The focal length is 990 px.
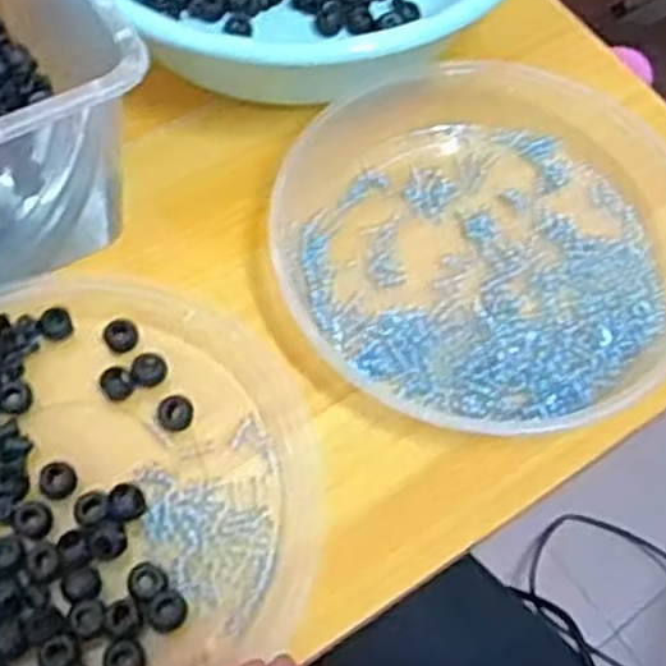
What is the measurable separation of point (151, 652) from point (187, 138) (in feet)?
0.95

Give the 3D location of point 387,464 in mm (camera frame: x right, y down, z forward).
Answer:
(27, 64, 493)

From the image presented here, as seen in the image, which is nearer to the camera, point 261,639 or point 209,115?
point 261,639

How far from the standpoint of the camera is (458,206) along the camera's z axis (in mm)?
557

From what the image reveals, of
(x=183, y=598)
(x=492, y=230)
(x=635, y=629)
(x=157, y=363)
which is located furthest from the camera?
(x=635, y=629)

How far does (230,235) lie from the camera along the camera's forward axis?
0.56 meters

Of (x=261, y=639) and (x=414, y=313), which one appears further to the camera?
(x=414, y=313)

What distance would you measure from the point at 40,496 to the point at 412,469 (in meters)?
0.18

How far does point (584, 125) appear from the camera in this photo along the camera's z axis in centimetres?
58.0

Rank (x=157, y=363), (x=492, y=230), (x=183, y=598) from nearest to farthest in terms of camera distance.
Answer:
(x=183, y=598) → (x=157, y=363) → (x=492, y=230)

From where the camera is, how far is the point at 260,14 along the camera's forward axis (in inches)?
24.15

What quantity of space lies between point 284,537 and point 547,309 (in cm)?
18.3

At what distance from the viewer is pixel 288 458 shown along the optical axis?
48.5 centimetres

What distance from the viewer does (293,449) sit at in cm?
48.7

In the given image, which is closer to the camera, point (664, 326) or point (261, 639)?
point (261, 639)

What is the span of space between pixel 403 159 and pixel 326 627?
0.26m

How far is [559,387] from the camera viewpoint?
0.50m

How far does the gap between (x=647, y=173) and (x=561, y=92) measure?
0.07 metres

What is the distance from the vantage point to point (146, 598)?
446 millimetres

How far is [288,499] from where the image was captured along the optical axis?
0.48 m

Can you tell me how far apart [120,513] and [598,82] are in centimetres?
39.7

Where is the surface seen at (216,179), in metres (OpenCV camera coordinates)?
(-0.068, -0.090, 0.575)

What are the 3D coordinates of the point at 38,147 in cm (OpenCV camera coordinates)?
(-15.6, -9.8, 51.9)
